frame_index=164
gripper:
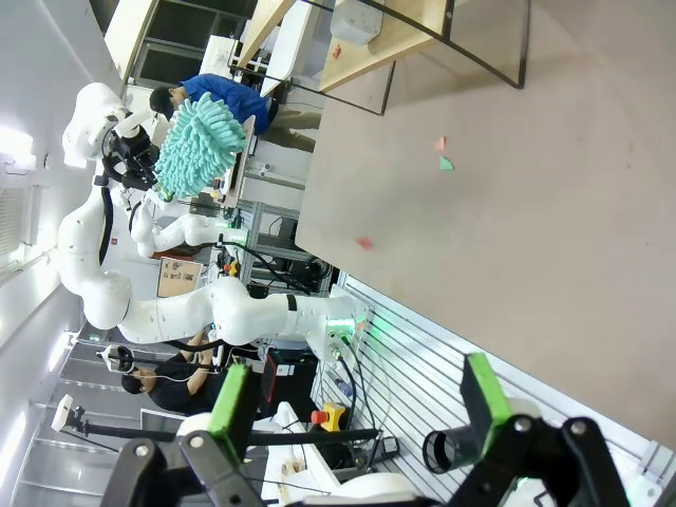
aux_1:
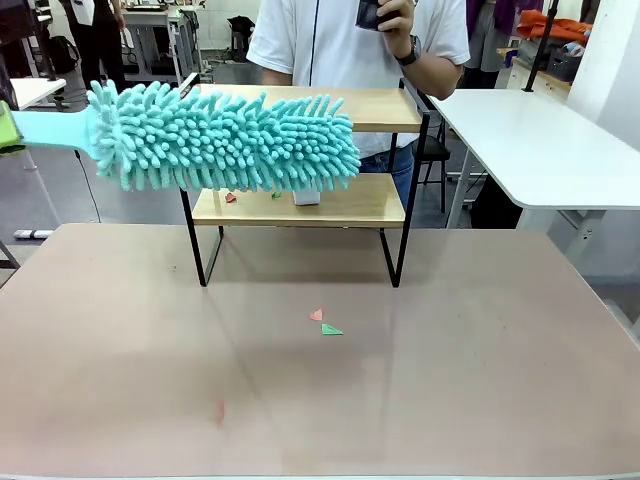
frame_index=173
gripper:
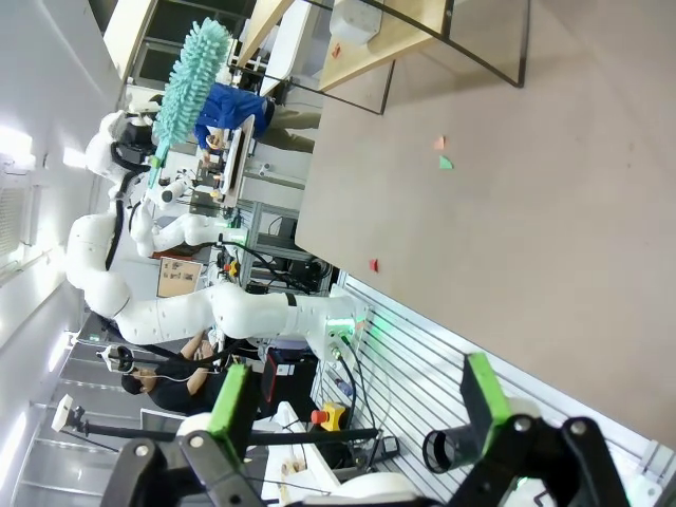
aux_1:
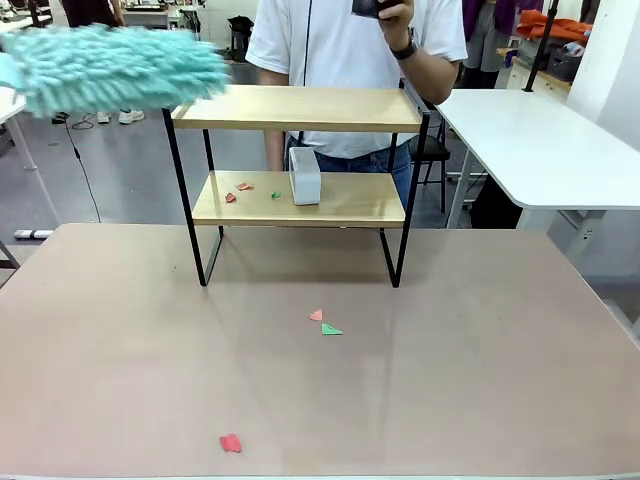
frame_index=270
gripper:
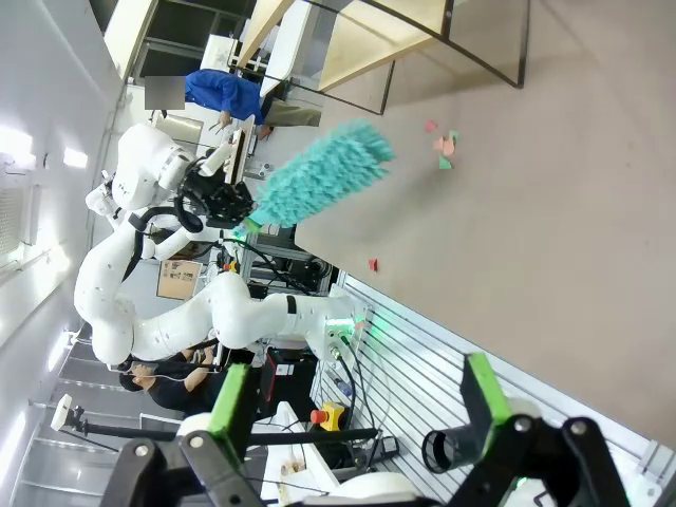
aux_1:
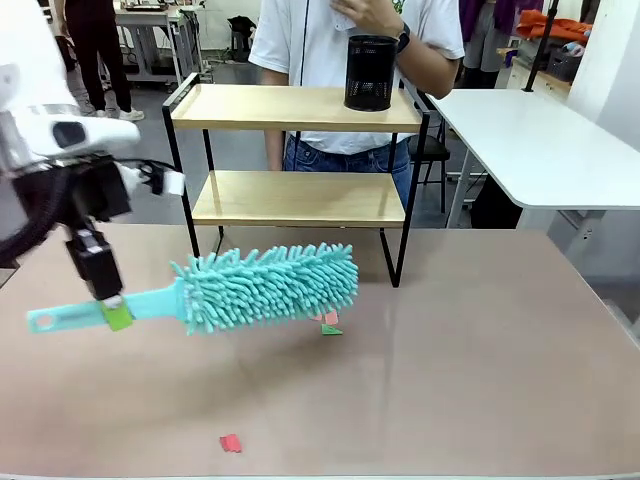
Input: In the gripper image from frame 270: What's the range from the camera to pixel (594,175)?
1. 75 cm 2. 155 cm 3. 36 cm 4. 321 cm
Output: 3
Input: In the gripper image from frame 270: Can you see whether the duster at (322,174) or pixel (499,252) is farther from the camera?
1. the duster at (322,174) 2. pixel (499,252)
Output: 1
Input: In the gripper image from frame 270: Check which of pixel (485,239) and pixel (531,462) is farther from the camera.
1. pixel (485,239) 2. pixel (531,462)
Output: 1
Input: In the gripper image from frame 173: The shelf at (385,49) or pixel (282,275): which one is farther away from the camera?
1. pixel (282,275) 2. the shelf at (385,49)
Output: 1
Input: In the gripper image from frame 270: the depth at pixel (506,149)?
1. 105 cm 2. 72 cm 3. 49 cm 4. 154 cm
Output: 3
